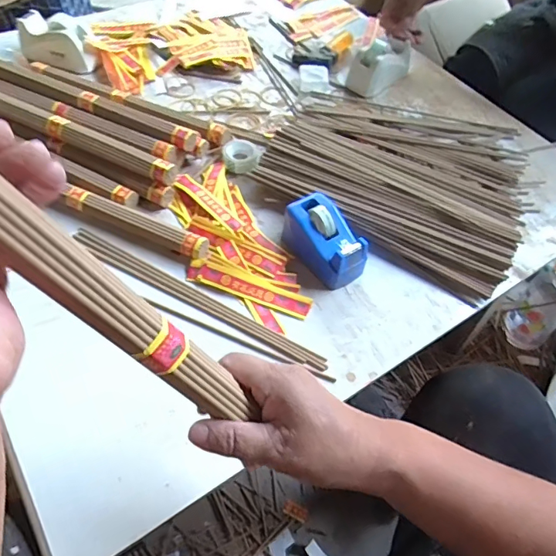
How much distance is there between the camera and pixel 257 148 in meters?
0.614

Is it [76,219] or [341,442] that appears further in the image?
[76,219]

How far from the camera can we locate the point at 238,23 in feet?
2.728

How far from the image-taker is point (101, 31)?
2.541 ft

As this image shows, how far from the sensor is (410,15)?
28.70 inches

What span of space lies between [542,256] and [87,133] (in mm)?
575

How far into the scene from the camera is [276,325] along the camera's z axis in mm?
477

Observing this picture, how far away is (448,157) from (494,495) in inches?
18.78

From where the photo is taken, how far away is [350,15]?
0.886m

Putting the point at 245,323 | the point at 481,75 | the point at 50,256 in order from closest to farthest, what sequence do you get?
the point at 50,256, the point at 245,323, the point at 481,75

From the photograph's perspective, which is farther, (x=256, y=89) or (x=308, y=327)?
(x=256, y=89)

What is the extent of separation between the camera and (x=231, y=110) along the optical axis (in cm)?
68.6

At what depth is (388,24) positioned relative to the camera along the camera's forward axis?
75.3 centimetres

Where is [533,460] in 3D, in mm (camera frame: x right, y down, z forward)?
(219, 156, 394)

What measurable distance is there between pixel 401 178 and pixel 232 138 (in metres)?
0.233

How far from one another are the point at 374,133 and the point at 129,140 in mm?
335

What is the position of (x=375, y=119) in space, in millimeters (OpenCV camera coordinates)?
(149, -241, 701)

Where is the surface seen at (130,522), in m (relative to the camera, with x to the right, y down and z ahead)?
(-0.118, 0.195, 0.368)

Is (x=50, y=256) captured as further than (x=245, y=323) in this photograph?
No

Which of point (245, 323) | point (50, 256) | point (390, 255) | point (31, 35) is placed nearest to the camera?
point (50, 256)

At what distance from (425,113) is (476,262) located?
30.7 cm

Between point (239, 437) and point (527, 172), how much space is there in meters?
0.567

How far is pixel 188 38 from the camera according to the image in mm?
742
